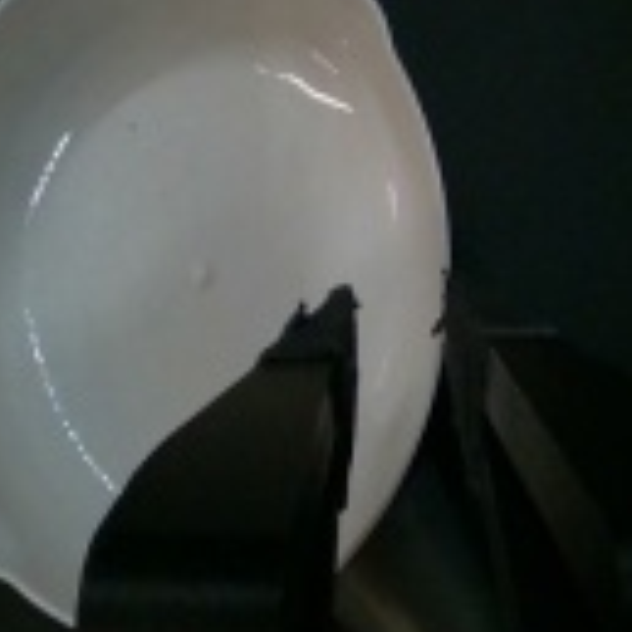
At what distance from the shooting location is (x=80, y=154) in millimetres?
185

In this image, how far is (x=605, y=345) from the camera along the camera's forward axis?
185 millimetres

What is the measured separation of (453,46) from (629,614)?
0.140 meters

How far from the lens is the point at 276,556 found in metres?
0.076

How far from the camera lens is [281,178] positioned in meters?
0.181

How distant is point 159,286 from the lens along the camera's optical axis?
0.605 feet

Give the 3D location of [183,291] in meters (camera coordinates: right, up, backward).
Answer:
(-0.031, 0.005, -0.184)

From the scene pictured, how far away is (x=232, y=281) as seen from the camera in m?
0.183

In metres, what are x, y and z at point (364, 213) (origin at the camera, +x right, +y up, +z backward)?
(0.011, 0.018, -0.176)

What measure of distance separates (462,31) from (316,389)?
0.113 m

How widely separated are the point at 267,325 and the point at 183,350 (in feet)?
0.066

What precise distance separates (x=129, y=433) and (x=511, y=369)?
0.108 m

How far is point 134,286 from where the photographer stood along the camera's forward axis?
0.607ft

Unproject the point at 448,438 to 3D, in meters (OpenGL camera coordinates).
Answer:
(0.030, -0.021, -0.176)

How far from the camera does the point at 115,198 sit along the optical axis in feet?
0.607

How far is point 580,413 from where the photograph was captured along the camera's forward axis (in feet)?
0.302

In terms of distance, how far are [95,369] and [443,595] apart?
0.088m
